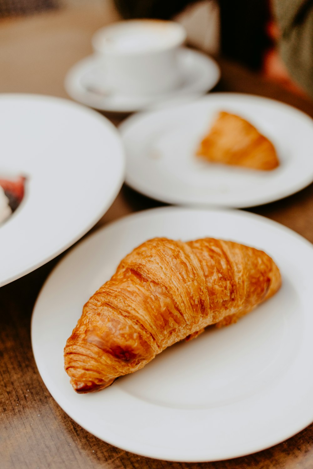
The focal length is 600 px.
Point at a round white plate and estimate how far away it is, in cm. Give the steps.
Position in the image: (106, 100)
Edges: (67, 90), (219, 76)
Size in the image = √((219 - 67)² + (90 - 76)²) = 153 px
Real size ≈ 15.5 cm
Depth = focal length × real size / size in the image = 600 × 15.5 / 153 = 60.8 cm
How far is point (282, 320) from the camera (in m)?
0.39
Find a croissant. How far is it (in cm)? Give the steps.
Position in the image: (163, 303)
Edges: (64, 360), (261, 251)
Size in the image = √((261 - 64)² + (360 - 251)²) = 225 px
Real size ≈ 14.1 cm
Depth = focal length × real size / size in the image = 600 × 14.1 / 225 = 37.6 cm
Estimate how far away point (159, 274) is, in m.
0.38
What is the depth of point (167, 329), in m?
0.37
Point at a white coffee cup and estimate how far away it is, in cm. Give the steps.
Position in the image: (140, 55)
Edges: (95, 50), (176, 58)
Size in the image = √((176 - 95)² + (58 - 50)²) = 81 px
Real size ≈ 7.9 cm
Depth = focal length × real size / size in the image = 600 × 7.9 / 81 = 58.5 cm
